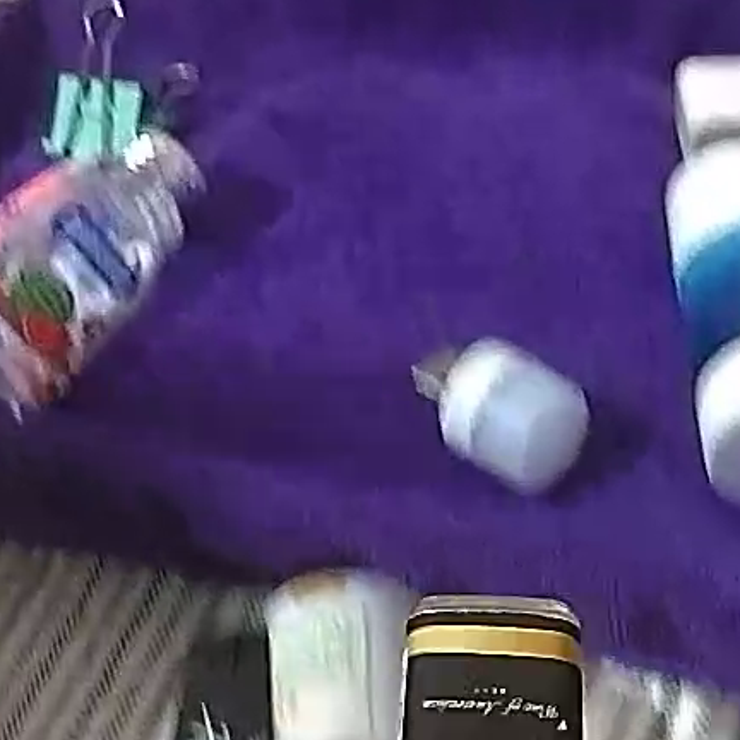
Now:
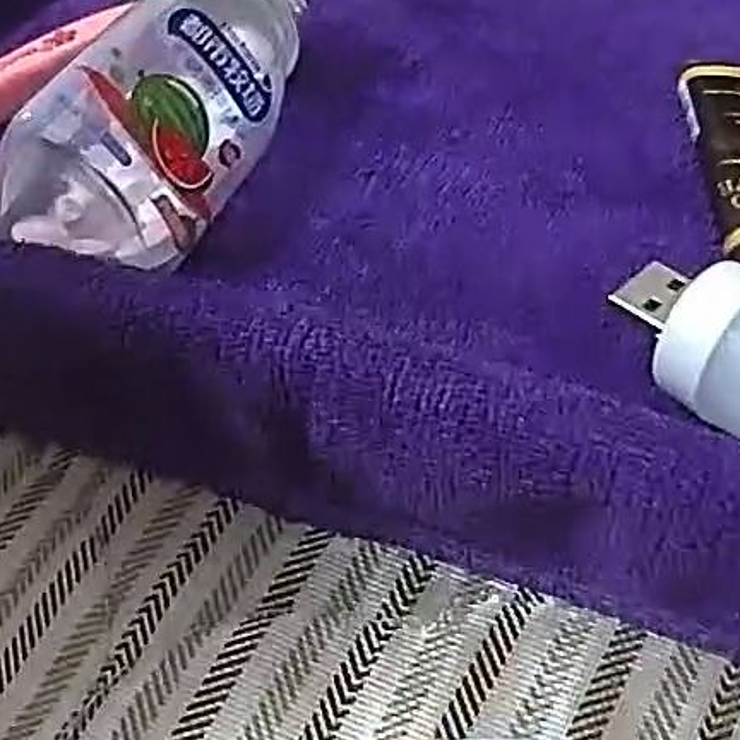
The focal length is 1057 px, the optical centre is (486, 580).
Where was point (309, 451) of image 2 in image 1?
[192, 536]
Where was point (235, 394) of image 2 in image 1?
[137, 506]
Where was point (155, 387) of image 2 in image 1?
[89, 505]
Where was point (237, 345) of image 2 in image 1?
[129, 476]
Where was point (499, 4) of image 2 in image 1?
[349, 121]
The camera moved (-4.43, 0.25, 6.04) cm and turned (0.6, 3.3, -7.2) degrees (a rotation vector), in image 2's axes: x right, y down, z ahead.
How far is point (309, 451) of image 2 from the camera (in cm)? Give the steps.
Same point in image 1: (192, 536)
Lens distortion: too large to triangulate
Estimated depth ≈ 13.7 cm
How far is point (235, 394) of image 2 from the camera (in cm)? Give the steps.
Same point in image 1: (137, 506)
Lens distortion: too large to triangulate
Estimated depth ≈ 13.2 cm
